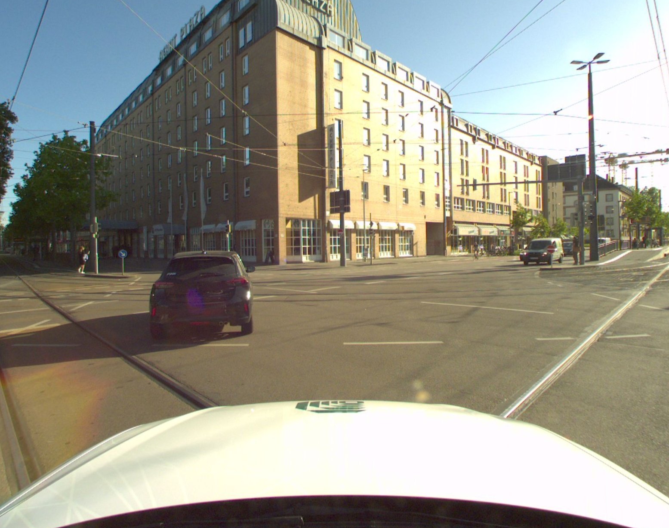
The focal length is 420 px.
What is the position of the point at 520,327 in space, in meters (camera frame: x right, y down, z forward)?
(3.22, 1.08, 7.39)

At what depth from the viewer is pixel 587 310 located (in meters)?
9.02

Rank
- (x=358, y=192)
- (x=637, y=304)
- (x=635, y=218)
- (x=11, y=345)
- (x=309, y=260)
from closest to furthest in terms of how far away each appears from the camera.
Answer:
(x=11, y=345), (x=637, y=304), (x=309, y=260), (x=358, y=192), (x=635, y=218)

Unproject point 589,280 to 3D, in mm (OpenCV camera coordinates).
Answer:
(9088, 551, 15205)

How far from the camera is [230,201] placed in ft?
130

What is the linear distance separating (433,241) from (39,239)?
4945 cm

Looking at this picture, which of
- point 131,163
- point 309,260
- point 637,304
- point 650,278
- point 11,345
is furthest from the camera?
point 131,163

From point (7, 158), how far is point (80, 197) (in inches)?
1009

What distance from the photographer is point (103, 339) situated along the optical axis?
7.30 metres

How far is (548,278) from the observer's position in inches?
647

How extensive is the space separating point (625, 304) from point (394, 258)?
36.3 m

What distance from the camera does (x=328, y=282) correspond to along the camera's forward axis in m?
17.0

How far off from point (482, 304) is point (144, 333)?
7446 mm

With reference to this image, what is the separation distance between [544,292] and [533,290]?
397 mm

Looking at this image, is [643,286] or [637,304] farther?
[643,286]

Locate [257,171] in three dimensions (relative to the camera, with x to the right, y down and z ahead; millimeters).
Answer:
(-6816, -8011, 35903)

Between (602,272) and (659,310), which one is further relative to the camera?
(602,272)

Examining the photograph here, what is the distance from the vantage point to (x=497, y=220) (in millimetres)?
69144

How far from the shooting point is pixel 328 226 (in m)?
37.9

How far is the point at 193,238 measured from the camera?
47072mm

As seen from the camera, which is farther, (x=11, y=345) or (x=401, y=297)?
(x=401, y=297)

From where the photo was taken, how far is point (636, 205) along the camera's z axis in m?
40.5

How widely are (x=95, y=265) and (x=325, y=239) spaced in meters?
18.8
